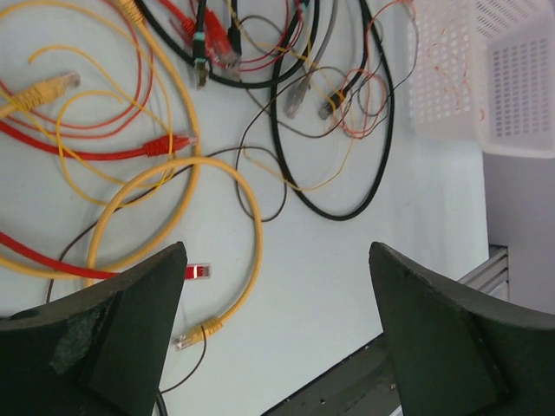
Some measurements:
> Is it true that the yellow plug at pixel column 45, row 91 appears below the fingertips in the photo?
No
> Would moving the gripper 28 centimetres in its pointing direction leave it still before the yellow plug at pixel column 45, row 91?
No
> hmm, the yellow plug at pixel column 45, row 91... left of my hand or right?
Left
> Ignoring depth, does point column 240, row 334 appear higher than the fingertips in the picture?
No
